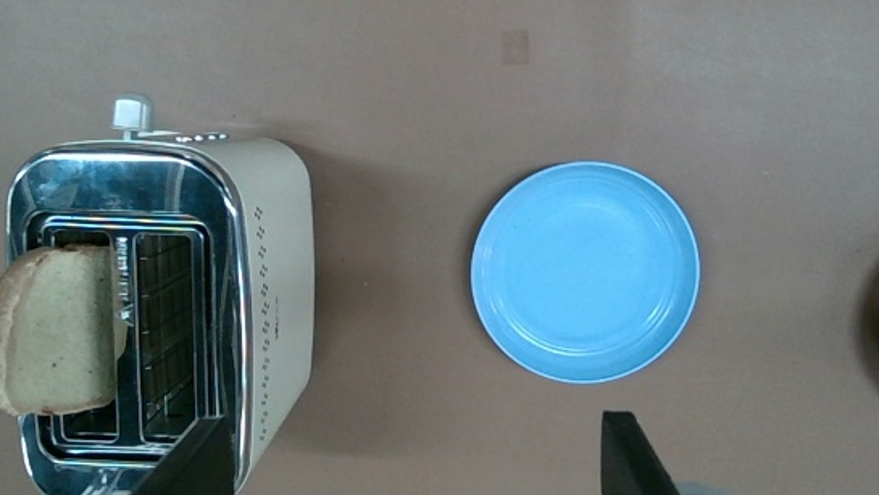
Coming at the toaster from the side nearest the gripper: is that from the left or right in the image?
right
Scanning the photo from its right edge to its left, does the centre come before or after the toaster?
before
